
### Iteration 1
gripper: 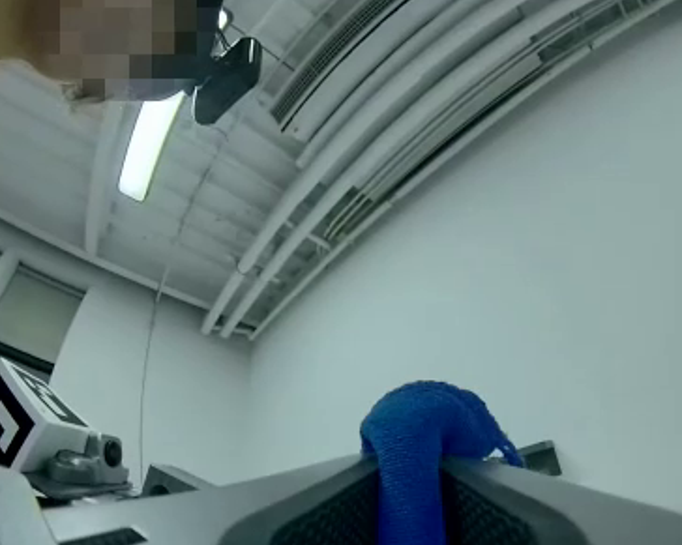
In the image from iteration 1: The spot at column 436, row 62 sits 111.3 cm from the camera.

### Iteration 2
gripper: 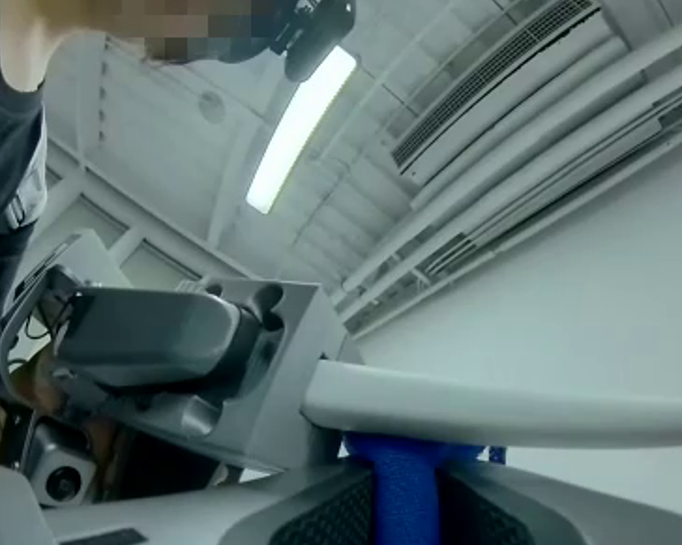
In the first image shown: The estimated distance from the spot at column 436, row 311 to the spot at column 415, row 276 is 25.4 cm.
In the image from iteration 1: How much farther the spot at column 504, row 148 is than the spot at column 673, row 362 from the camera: 84.1 cm.
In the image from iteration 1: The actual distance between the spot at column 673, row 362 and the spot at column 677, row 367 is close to 1.7 cm.
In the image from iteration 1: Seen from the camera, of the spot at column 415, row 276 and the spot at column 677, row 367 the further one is the spot at column 415, row 276.
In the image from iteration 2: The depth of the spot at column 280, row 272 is 293.7 cm.
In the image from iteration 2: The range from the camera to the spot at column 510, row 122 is 113.0 cm.
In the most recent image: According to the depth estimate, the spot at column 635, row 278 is 69.8 cm from the camera.
